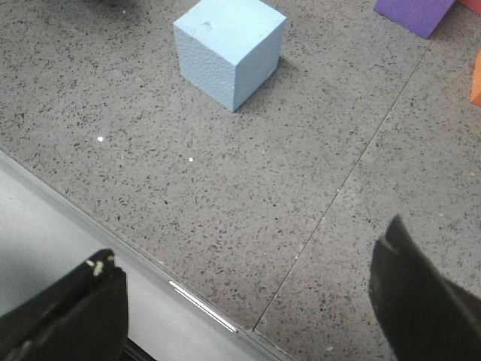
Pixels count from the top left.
To bring the fingertips to the block at (x=228, y=39), the gripper must move 1 centimetre to the left, 7 centimetres up and 18 centimetres forward.
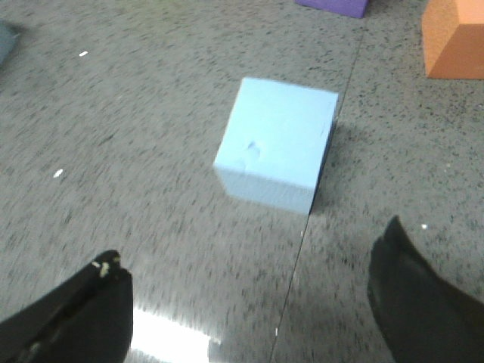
To bring the fingertips to the block at (x=268, y=162), the gripper must move 1 centimetre to the right, 0 centimetres up and 10 centimetres forward.
